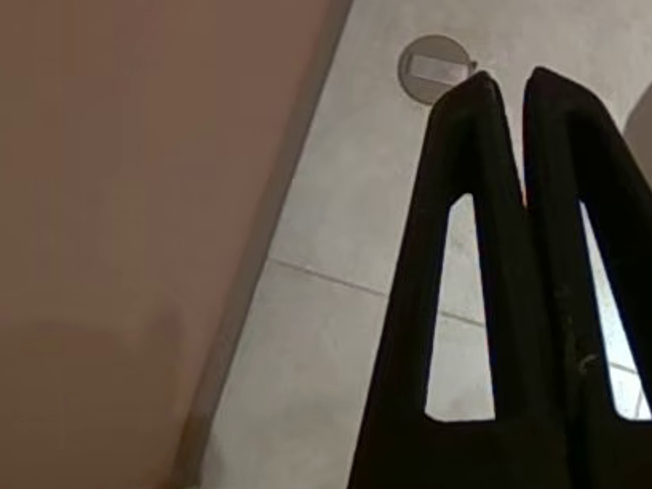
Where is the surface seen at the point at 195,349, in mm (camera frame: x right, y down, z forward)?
(-85, 67, 703)

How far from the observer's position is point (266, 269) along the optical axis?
0.812 meters

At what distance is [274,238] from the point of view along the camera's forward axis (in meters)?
0.814

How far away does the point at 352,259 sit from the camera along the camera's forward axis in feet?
2.649

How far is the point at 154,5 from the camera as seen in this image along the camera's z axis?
0.457 m

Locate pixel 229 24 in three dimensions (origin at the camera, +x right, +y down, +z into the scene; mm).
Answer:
(-52, -119, 556)

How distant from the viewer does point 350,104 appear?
32.56 inches

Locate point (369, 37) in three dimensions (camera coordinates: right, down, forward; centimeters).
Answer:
(3.5, -17.0, 83.5)

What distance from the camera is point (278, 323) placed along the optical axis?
0.806 m

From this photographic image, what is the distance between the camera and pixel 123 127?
18.99 inches

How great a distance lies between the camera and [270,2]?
613 mm

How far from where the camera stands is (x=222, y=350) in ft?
2.561
